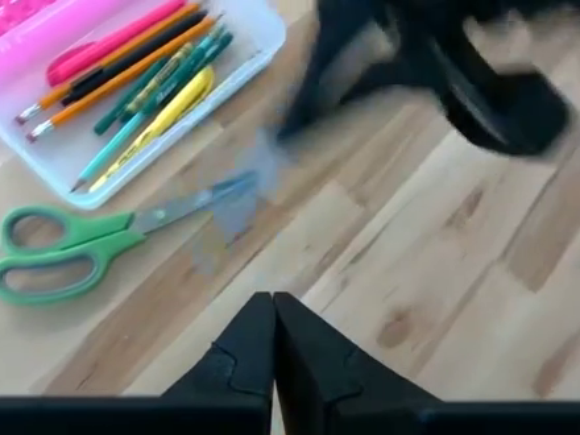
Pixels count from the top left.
The side of the gripper that the green-handled scissors located at [63, 251] is on is the left.
